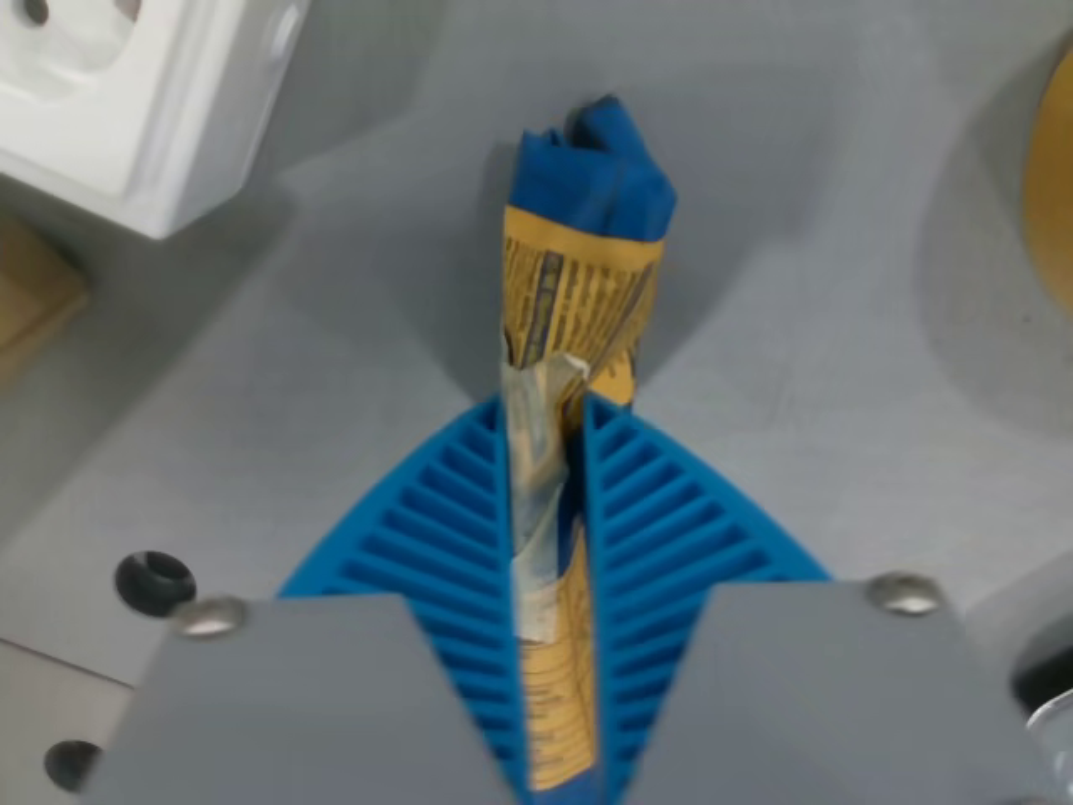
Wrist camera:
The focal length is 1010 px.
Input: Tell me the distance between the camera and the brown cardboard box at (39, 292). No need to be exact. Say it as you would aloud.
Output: Seven inches.
